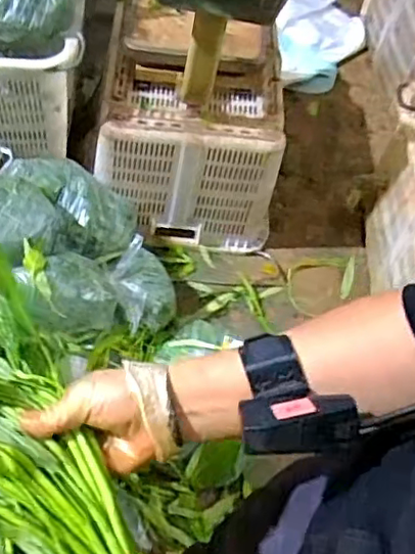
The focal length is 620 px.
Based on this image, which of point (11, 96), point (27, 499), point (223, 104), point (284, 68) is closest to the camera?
point (27, 499)

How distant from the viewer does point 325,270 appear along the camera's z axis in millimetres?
1604

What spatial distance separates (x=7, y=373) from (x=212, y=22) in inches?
33.85

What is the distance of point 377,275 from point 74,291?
82.0cm

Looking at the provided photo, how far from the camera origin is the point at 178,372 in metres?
0.43

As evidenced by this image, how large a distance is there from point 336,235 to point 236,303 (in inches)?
15.31

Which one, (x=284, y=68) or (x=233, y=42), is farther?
(x=284, y=68)

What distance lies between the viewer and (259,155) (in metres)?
1.36

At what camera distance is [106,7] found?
2.00m

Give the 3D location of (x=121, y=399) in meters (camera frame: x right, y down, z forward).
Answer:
(-0.060, 0.083, 0.425)

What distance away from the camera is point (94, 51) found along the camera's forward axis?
185.4 centimetres

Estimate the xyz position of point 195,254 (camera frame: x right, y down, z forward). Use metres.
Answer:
(-0.035, -0.059, 1.570)

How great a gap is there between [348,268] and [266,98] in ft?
1.50

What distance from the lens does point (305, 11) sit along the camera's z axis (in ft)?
7.20

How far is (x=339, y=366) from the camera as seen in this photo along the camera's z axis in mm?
431

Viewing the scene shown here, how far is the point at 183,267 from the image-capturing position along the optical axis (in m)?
1.54

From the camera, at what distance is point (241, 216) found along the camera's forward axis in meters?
1.51

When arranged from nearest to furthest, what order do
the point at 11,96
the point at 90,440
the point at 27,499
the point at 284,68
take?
the point at 27,499 → the point at 90,440 → the point at 11,96 → the point at 284,68

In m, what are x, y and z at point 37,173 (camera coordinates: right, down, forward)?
(-0.366, -0.223, 1.287)

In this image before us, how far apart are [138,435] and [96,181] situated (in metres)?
1.04

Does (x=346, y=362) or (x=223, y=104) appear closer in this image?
(x=346, y=362)

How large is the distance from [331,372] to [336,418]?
46 mm
